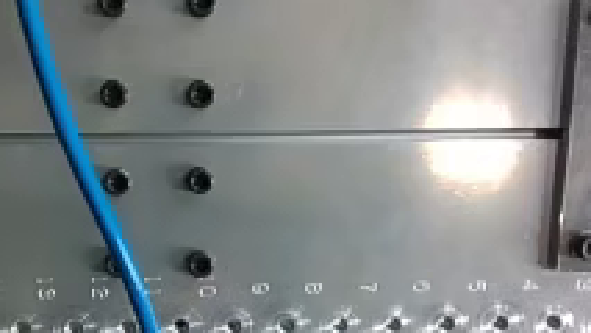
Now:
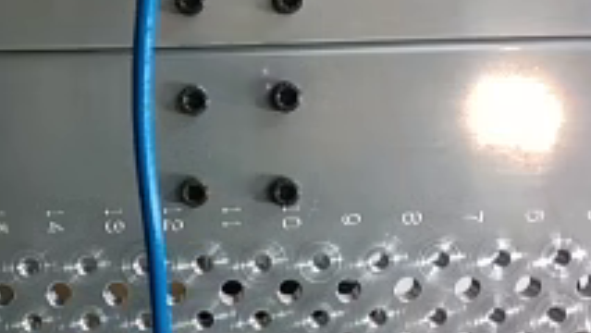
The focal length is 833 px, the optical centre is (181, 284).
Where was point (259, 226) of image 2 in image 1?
[178, 294]
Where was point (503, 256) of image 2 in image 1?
[395, 322]
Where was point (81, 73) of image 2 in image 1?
[16, 156]
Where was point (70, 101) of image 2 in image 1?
[6, 181]
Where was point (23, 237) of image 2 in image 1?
out of view
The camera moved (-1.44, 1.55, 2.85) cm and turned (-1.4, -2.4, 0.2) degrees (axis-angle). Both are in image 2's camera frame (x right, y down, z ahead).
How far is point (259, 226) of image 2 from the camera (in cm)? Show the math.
Same point in image 1: (178, 294)
Lens distortion: small
With the camera's turn undone = (178, 294) rotated by (1.4, 2.4, -0.2) degrees = (213, 274)
Parallax in y = 274 - 226 = 48 px
Pixels from centre = 274 - 284 = -10 px
Depth = (focal length × move down - pixels from centre × move ahead) / parallax = (833 × 1.55 - (-10) × 2.85) / 48 = (1291.15 - (-28.5)) / 48 = 1319.65 / 48 = 27.5 cm
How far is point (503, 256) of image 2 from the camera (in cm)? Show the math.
Same point in image 1: (395, 322)
Lens distortion: small
With the camera's turn undone = (395, 322) rotated by (1.4, 2.4, -0.2) degrees = (433, 301)
Parallax in x = 433 - 503 = -70 px
Pixels from centre = 433 - 181 = 252 px
Depth = (focal length × move right - pixels from centre × move ahead) / parallax = (833 × (-1.44) - 252 × 2.85) / (-70) = (-1199.52 - 718.2) / (-70) = -1917.72 / (-70) = 27.4 cm
